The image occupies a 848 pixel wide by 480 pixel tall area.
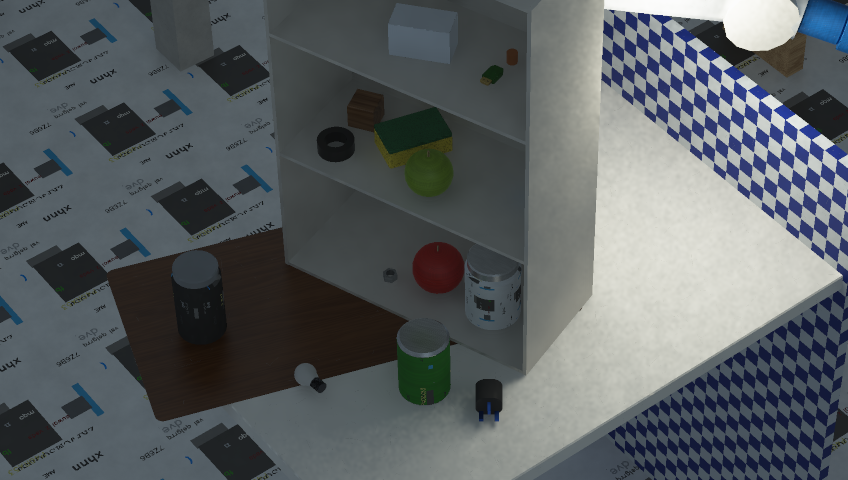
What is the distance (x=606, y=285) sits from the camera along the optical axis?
3.710 m

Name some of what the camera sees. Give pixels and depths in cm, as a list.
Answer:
- can (423, 361): 348.2 cm
- jar (198, 297): 356.3 cm

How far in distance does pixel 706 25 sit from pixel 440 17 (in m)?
2.119

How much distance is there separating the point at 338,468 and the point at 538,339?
344mm

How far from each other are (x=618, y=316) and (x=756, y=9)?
0.487 metres

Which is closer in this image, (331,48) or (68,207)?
(331,48)

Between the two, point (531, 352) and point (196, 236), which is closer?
point (531, 352)

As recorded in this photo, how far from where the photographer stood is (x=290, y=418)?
3.542 metres

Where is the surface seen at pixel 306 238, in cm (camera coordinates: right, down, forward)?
(-17.6, -0.2, 376.8)

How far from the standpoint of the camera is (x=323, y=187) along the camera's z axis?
3751 millimetres

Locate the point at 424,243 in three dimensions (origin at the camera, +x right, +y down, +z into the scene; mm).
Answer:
(1, 5, 3768)

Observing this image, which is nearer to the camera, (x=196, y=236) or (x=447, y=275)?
(x=447, y=275)

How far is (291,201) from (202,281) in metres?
0.210

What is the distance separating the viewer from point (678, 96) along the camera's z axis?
386.1 cm

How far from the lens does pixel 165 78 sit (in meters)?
5.304

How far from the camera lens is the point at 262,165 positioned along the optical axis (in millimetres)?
5113

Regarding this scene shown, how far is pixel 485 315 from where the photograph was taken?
361.5 centimetres

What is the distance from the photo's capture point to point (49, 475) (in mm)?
4555
